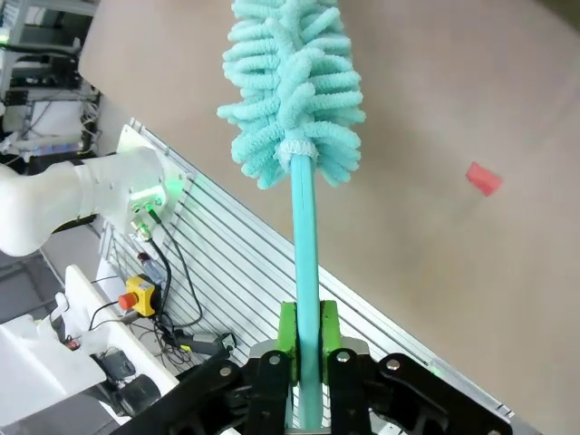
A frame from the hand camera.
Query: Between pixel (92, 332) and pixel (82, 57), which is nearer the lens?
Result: Pixel (82, 57)
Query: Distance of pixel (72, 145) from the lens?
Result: 1.874 m
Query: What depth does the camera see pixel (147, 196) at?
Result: 0.634 m
